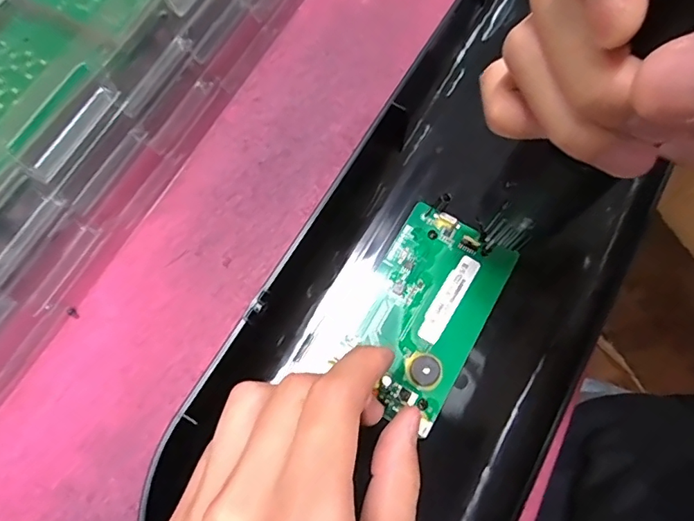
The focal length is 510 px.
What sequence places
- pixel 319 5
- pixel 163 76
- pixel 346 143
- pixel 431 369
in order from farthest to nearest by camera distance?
pixel 319 5 → pixel 346 143 → pixel 163 76 → pixel 431 369

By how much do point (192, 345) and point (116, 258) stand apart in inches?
2.52

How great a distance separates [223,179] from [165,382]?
0.11 meters

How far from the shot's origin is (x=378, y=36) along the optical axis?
31.8 centimetres

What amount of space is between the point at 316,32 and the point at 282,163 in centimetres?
9.3

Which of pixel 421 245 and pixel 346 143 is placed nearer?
pixel 421 245

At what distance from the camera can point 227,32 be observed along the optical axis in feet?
0.95

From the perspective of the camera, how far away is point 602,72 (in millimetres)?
118

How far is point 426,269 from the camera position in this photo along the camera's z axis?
0.26m

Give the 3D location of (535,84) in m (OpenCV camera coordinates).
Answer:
(0.051, -0.048, 0.139)

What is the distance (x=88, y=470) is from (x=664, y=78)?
0.862 feet

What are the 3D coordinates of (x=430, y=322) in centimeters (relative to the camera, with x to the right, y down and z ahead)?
(4.2, 3.1, 25.1)

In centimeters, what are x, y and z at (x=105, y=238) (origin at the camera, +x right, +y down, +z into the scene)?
(-12.6, -1.1, 26.8)

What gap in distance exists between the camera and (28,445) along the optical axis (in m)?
0.24

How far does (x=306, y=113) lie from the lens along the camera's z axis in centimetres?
30.1

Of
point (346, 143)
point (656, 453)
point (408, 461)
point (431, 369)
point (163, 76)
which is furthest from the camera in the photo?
point (656, 453)

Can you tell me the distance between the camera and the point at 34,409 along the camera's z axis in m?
0.24

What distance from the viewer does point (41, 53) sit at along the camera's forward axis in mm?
249

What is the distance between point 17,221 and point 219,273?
0.09 m

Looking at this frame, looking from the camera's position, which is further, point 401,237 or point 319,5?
point 319,5

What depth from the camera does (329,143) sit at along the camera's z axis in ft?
0.96

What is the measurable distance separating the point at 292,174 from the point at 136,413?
0.483 ft

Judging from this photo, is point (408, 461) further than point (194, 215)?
No
